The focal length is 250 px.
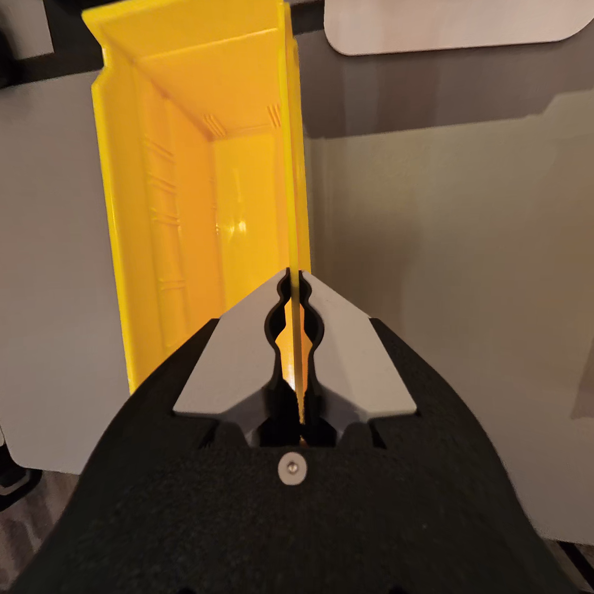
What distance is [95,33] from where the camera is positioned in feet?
0.471

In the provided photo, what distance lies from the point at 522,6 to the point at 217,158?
0.289 m

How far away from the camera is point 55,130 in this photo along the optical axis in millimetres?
306

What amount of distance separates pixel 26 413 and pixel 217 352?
22.85 inches

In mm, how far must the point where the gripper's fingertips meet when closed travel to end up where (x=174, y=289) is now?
100

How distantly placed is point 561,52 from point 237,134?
290mm

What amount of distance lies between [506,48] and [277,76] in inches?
8.45

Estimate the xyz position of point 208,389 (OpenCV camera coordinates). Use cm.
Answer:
(-2.5, 2.6, 6.9)

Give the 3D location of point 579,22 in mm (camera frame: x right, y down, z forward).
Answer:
(235, -228, 207)

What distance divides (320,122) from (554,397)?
15.42 inches

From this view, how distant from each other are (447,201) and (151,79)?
27.1 cm

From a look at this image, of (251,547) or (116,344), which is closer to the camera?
(251,547)

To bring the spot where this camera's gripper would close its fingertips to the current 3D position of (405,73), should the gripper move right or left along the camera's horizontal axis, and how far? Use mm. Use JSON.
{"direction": "right", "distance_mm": 104}

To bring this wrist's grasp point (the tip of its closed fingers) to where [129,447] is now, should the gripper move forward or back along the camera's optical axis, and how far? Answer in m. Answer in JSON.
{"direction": "back", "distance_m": 0.096}

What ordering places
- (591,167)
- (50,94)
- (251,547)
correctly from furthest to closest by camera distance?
1. (50,94)
2. (591,167)
3. (251,547)

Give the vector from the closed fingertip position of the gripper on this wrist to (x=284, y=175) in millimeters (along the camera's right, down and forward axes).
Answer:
(-10, -92, 67)

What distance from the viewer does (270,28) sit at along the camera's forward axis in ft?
0.483

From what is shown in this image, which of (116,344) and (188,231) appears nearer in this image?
(188,231)

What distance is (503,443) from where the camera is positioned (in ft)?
0.975

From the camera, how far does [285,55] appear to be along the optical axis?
0.129 meters

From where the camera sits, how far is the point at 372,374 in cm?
7.4

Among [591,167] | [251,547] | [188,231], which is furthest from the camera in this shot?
[591,167]

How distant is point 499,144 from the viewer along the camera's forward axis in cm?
23.7

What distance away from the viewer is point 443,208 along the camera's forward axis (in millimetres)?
256

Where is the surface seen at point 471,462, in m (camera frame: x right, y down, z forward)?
(0.038, 0.036, 0.054)

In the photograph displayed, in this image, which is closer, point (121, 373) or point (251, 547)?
point (251, 547)

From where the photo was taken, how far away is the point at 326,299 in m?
0.106
